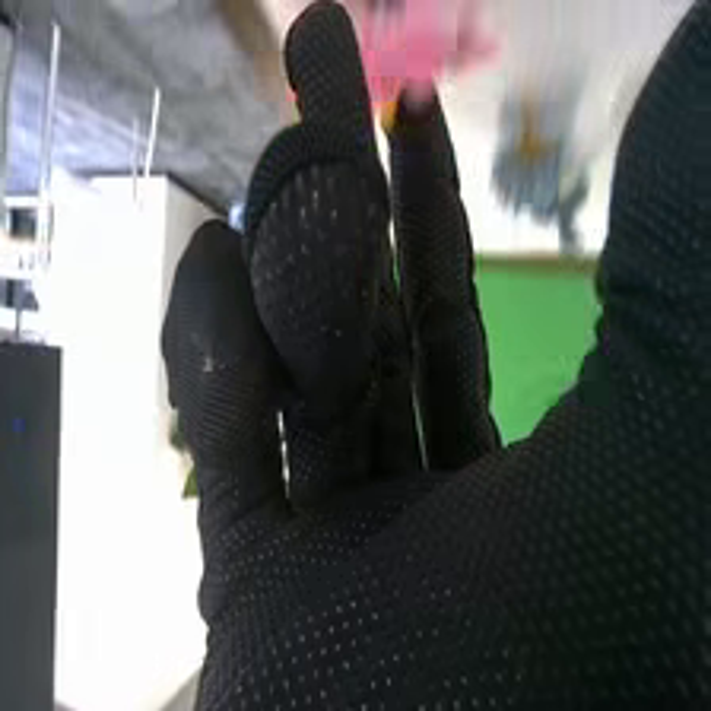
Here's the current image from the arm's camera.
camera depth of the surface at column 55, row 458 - 23.4 in
